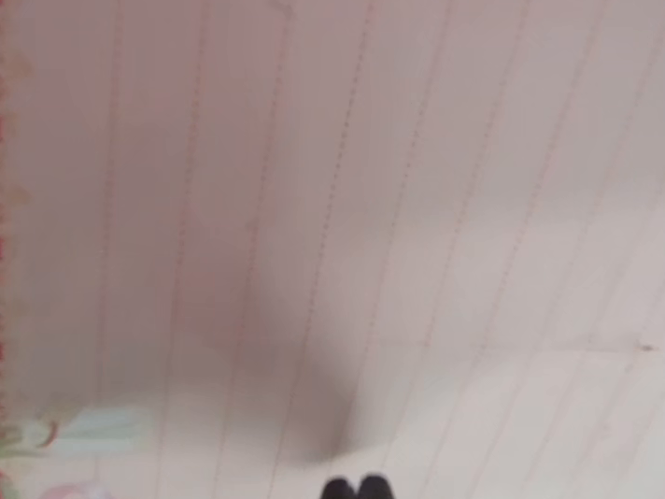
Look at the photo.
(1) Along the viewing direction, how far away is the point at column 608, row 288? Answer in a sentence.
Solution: From where the picture was taken, the point at column 608, row 288 is about 9.4 cm away.
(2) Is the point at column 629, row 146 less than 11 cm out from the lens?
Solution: yes
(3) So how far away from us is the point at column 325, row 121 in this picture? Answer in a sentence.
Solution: From where the picture was taken, the point at column 325, row 121 is about 7.8 cm away.
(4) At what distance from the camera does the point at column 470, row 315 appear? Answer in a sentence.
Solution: The point at column 470, row 315 lies at roughly 9.7 cm from the camera.
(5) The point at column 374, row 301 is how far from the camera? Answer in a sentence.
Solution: In this image, the depth of the point at column 374, row 301 is roughly 9.5 cm.
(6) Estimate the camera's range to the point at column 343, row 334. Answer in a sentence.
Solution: The z-distance from the camera to the point at column 343, row 334 is 9.8 cm.
